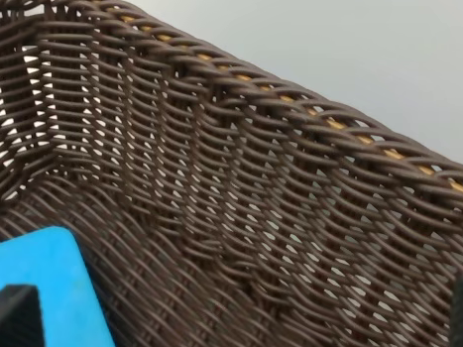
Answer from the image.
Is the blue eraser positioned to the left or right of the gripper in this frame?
left

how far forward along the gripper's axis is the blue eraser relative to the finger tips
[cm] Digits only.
11.5

